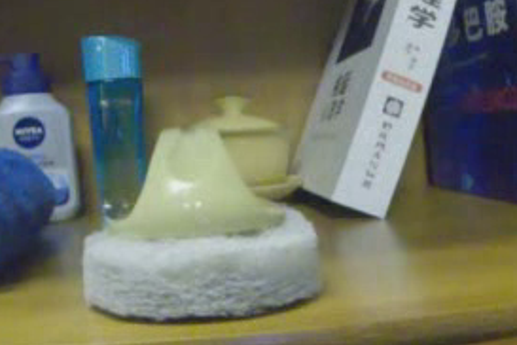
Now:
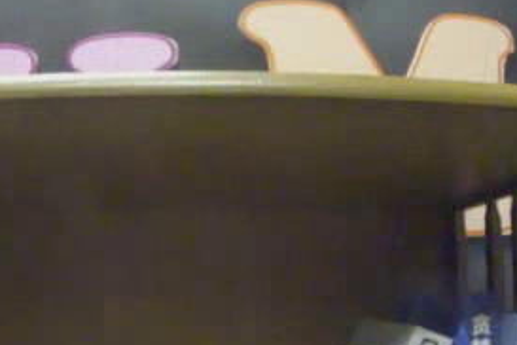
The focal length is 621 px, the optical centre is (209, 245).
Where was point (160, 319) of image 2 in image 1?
out of view
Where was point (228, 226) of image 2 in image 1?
out of view
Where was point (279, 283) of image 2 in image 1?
out of view
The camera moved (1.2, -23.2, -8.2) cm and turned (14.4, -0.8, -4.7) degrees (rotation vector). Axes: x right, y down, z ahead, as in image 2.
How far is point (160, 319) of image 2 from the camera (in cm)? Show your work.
Match in image 1: out of view, so can't triangulate
Depth ~ 59.8 cm
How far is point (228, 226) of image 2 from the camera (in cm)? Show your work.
Match in image 1: out of view, so can't triangulate
Depth ~ 60.8 cm
